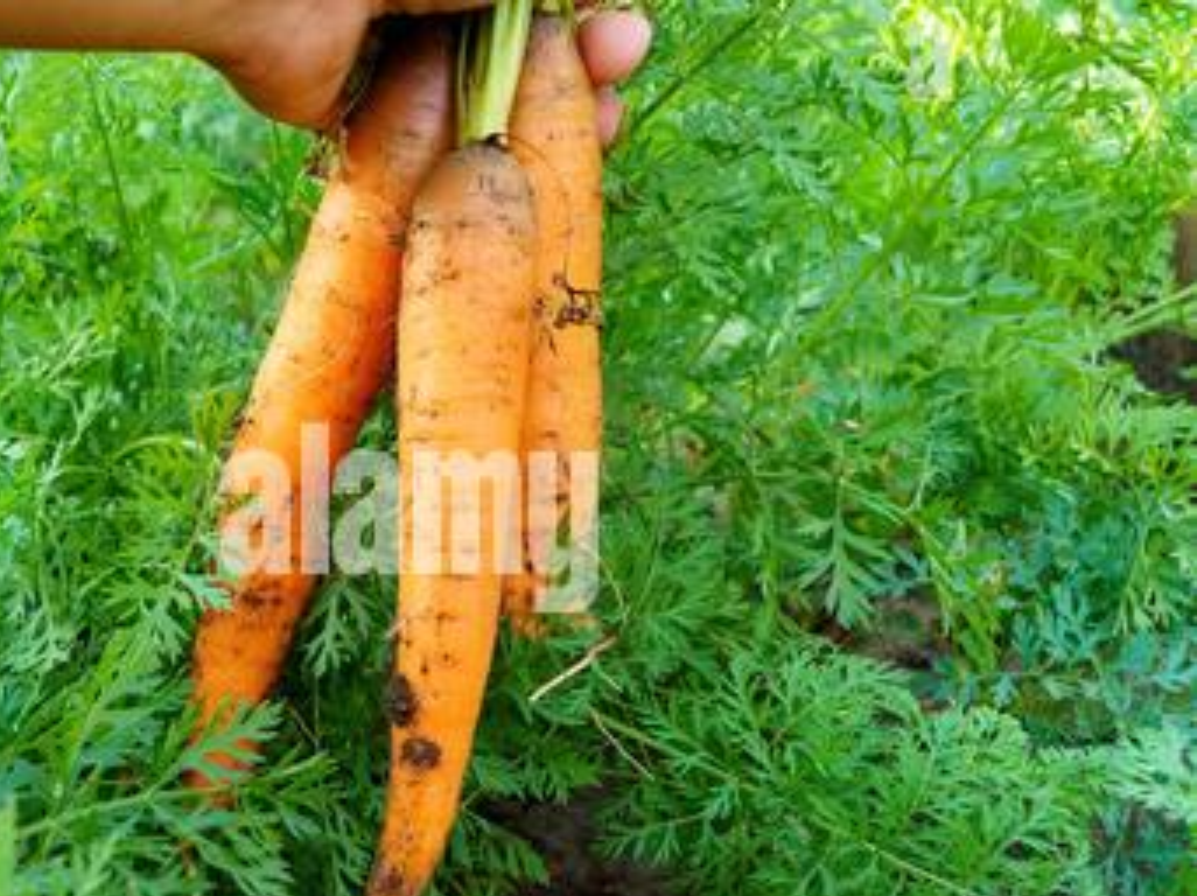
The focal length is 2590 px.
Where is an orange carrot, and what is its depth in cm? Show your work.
Pixel: (327, 358)
Endpoints: (201, 778), (425, 22)
Span in the image = √((425 − 201)² + (778 − 22)²) = 788 px
True span ≈ 20.0 cm
Distance = focal length × true span ÷ span in the image = 2590 × 20.0 ÷ 788 = 65.7 cm
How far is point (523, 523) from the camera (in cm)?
65.9
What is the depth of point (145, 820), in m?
0.61
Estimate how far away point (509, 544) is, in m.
0.65
